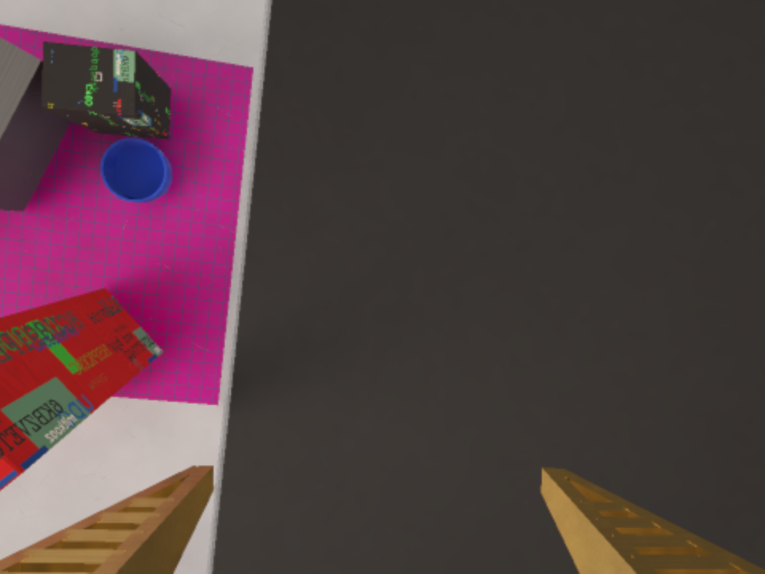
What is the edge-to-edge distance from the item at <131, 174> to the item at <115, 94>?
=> Around 4 mm
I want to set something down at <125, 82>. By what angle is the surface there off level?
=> Around 0 degrees
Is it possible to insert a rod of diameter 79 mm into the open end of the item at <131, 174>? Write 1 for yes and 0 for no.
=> 0
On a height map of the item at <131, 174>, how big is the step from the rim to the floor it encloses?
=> Around 19 mm
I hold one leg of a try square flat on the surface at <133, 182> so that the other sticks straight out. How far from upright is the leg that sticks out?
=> Around 0 degrees
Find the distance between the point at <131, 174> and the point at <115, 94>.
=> Around 90 mm
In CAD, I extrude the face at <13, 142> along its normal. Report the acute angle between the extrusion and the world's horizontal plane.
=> Around 0 degrees
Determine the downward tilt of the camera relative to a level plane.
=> Around 80 degrees
